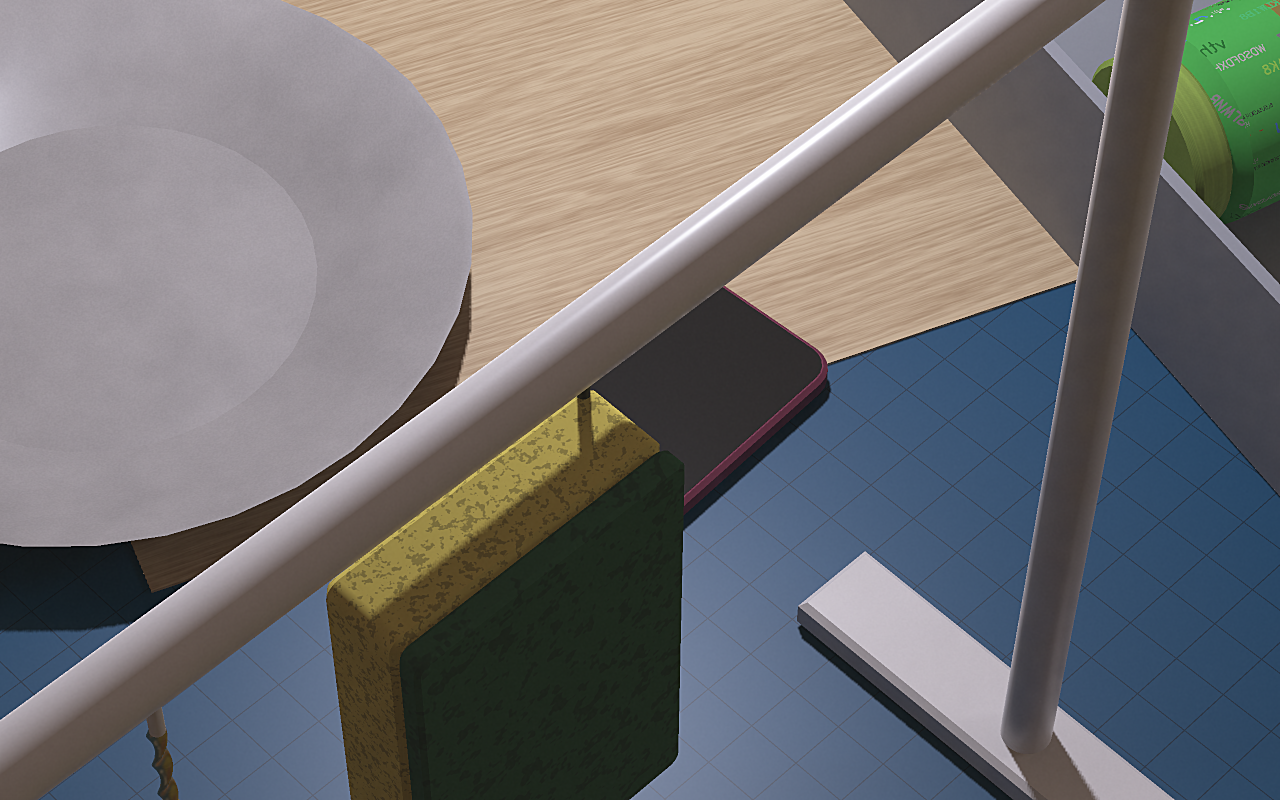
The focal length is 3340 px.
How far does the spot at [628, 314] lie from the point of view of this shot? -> ~65.2 cm
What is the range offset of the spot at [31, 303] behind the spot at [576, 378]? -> ~45.9 cm
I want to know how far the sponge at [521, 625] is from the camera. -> ~64.8 cm
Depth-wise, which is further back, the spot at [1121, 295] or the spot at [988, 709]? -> The spot at [988, 709]
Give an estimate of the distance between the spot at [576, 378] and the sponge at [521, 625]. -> ~4.9 cm
